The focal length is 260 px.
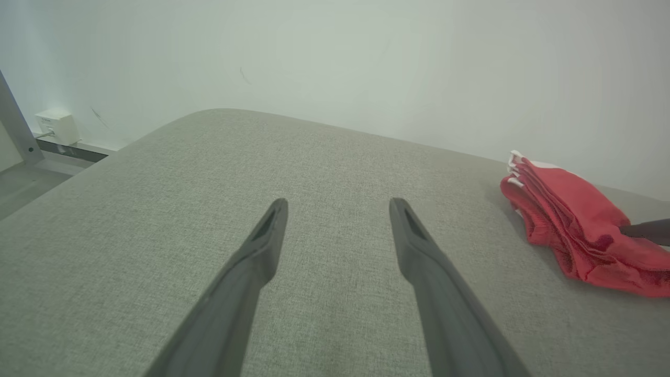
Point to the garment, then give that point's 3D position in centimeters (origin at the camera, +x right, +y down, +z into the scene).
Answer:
(565, 219), at (22.2, 1.8, 23.7)

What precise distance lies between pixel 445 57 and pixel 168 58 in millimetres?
654

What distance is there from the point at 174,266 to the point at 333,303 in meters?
0.127

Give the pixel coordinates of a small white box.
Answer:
(55, 125)

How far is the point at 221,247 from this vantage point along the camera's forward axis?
212mm

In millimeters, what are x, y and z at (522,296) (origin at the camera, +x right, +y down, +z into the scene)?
(159, 82, 211)

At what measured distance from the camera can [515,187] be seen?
0.287m

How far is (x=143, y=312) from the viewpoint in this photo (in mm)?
166

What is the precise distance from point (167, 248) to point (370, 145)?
307mm

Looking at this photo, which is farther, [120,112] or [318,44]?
[120,112]

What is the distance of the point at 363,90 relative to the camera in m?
0.598

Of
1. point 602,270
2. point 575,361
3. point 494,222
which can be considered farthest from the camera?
point 494,222

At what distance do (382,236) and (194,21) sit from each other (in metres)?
0.654

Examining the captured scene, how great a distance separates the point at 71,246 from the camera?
195 millimetres

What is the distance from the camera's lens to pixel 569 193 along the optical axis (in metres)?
0.260

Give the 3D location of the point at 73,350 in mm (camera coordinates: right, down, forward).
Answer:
(-161, 92, 143)

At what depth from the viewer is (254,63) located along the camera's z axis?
0.592 meters

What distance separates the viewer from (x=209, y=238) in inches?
8.56

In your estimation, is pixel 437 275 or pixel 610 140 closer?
pixel 437 275
